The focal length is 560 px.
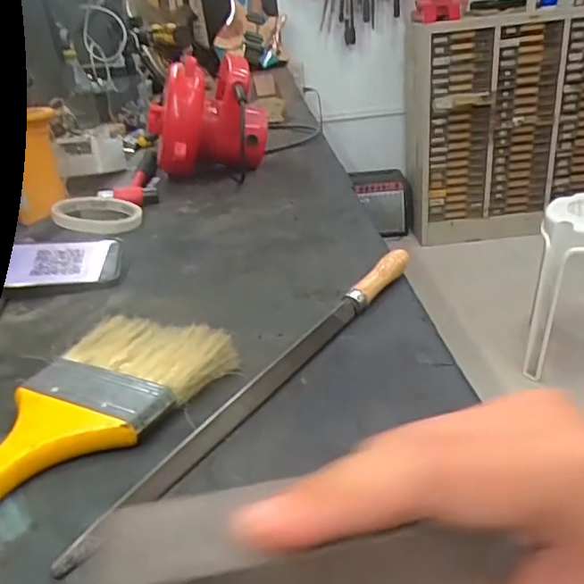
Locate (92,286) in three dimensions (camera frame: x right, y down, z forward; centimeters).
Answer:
(-18.3, -0.5, 51.6)

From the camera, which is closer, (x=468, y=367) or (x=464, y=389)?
(x=464, y=389)

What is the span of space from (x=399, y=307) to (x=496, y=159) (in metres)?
2.230

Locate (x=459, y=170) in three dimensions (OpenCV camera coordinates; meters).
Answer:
(0.729, -0.531, 2.449)

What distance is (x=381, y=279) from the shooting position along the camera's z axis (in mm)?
451

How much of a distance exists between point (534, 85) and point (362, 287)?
2245mm

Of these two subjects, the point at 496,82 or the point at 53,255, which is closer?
the point at 53,255

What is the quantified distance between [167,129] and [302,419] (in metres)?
0.557

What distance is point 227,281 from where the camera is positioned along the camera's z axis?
1.703 ft

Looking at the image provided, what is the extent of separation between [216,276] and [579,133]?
2298 millimetres

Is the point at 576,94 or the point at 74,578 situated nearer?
the point at 74,578

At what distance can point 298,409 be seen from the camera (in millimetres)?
340

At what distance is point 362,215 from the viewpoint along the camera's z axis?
656mm

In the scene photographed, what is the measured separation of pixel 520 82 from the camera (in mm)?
2310

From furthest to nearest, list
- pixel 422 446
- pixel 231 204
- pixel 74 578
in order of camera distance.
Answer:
pixel 231 204 → pixel 74 578 → pixel 422 446

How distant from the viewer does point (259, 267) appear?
1.777 ft

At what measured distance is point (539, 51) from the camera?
2.238 m

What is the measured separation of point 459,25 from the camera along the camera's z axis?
7.685 feet

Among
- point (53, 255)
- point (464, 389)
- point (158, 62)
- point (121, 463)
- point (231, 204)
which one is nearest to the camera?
point (121, 463)

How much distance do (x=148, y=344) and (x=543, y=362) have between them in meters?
1.437

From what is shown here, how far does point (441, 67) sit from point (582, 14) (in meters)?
0.545

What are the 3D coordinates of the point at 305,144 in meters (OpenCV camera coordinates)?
(0.025, -0.269, 1.023)

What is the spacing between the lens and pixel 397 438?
0.444ft
